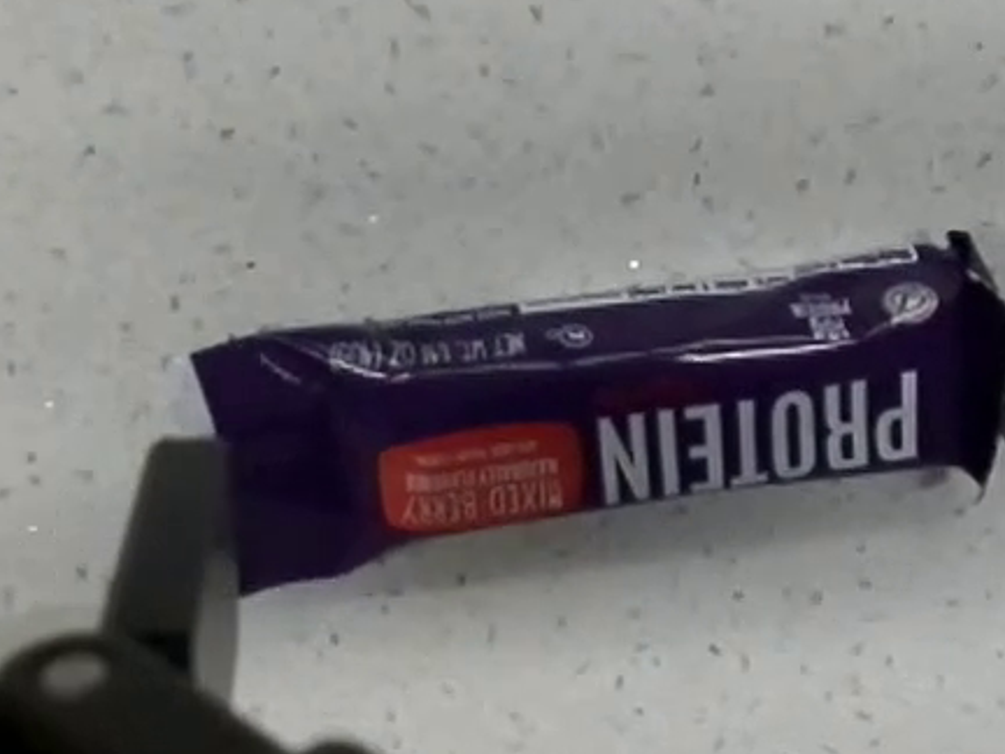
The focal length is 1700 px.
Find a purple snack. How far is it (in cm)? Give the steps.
Pixel: (452, 422)
Endpoints: (596, 294), (627, 503)
Apparent size = √((627 - 596)² + (503 - 294)²) = 211 px
Actual size ≈ 3.7 cm
Depth = focal length × actual size / apparent size = 1700 × 3.7 / 211 = 29.8 cm
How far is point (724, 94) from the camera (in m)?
0.291
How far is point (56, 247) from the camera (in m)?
0.291
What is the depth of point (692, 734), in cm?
33.7
